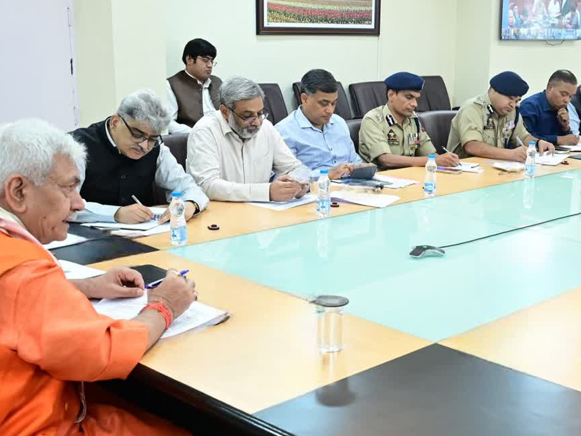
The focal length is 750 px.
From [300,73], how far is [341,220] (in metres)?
3.97

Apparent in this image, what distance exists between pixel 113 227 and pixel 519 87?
9.72 ft

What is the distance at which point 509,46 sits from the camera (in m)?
7.92

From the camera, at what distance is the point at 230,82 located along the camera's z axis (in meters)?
3.41

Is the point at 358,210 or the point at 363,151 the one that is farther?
the point at 363,151

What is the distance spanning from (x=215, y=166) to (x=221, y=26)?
303 cm

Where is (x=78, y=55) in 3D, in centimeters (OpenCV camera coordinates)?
(-145, -111, 514)

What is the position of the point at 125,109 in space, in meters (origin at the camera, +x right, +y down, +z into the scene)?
(-0.64, -0.42, 2.91)

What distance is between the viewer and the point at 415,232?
2830mm

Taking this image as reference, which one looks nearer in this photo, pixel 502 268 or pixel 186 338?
pixel 186 338

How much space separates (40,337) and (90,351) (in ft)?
0.33

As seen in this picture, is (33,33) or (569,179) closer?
(569,179)

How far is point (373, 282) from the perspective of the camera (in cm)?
222

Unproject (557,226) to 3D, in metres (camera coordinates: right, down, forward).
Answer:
(1.07, 0.04, 2.98)

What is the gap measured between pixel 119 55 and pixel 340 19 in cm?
273

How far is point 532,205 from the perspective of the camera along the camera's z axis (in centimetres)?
336

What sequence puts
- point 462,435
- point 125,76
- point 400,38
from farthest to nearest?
point 400,38, point 125,76, point 462,435

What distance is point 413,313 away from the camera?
194 centimetres

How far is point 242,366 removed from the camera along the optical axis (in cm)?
159

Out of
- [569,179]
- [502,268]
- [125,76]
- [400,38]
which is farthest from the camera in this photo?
[400,38]

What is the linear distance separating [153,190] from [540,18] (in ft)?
20.2

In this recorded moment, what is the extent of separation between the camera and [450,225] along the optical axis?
2.95 meters

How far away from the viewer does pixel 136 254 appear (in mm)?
2438
